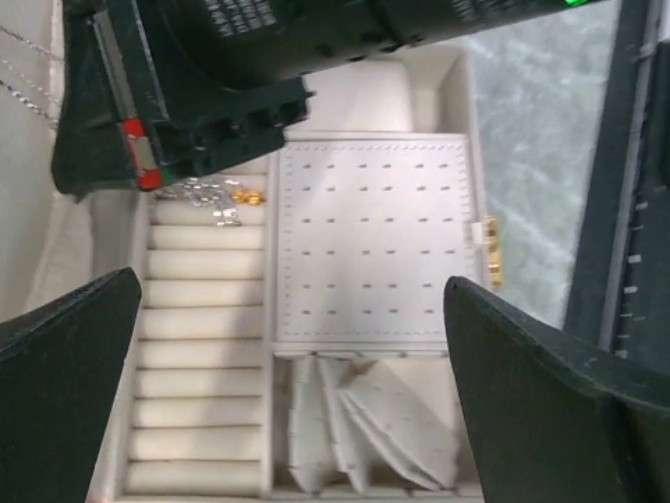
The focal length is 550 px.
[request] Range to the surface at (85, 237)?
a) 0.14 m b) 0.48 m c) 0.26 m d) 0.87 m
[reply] c
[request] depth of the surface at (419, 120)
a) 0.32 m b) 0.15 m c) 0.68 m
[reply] a
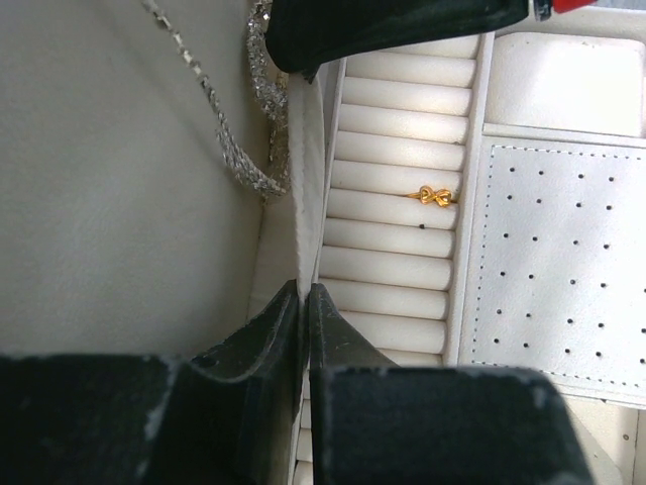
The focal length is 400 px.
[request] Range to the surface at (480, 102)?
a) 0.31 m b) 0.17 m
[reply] b
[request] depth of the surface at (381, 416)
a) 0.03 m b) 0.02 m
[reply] a
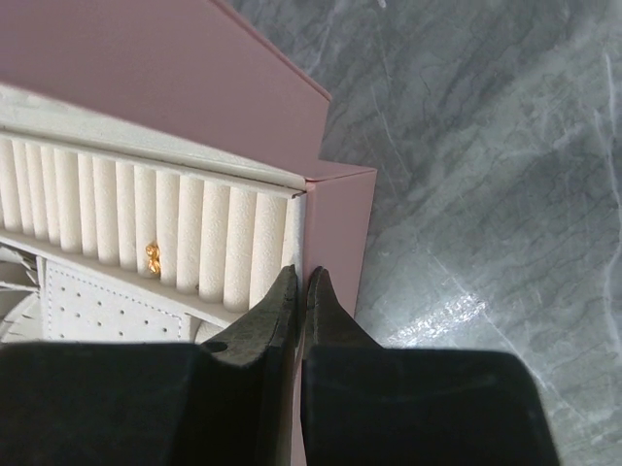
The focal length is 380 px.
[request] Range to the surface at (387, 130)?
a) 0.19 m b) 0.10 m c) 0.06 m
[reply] a
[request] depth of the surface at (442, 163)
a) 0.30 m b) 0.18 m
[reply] b
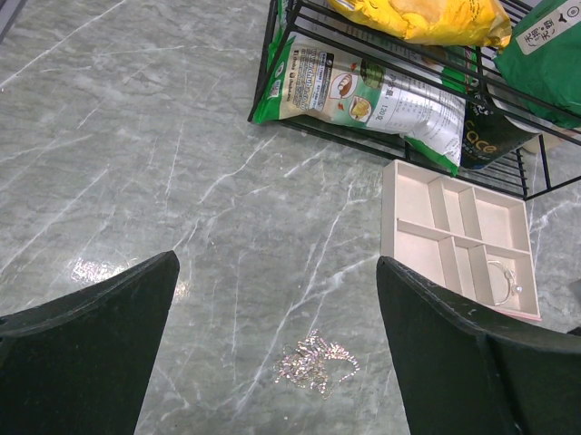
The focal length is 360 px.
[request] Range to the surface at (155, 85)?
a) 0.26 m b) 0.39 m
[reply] b
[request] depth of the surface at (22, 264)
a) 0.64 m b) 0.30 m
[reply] b
